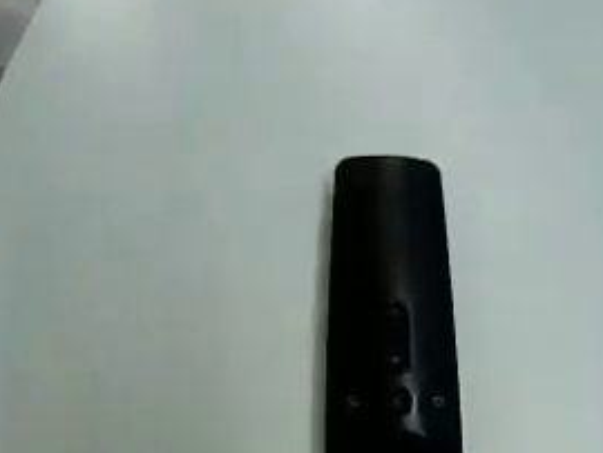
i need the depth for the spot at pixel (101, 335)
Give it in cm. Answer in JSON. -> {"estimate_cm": 16.1}
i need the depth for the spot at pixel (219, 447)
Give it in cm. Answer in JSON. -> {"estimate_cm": 13.4}
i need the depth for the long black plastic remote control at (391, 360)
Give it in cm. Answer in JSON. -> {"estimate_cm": 11.9}
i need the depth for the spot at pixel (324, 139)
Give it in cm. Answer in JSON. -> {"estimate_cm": 19.1}
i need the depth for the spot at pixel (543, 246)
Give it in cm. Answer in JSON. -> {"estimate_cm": 15.1}
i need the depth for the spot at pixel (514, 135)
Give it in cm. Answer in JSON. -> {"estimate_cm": 17.9}
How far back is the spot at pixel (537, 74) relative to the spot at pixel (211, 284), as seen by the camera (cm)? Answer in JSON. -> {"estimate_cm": 3.4}
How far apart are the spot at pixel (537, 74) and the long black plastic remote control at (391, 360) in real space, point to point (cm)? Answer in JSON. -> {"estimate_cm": 16.1}
